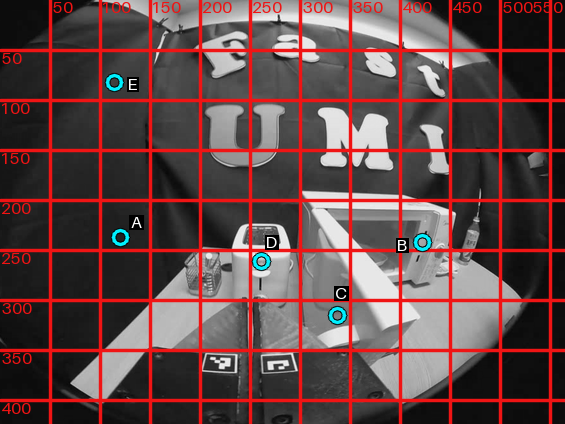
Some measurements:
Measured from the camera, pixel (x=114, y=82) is 38.6 cm away.
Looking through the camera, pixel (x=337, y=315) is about 17.5 cm away.
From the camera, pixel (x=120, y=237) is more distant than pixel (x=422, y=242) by 8.4 cm.
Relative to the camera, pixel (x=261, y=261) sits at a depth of 37.0 cm.
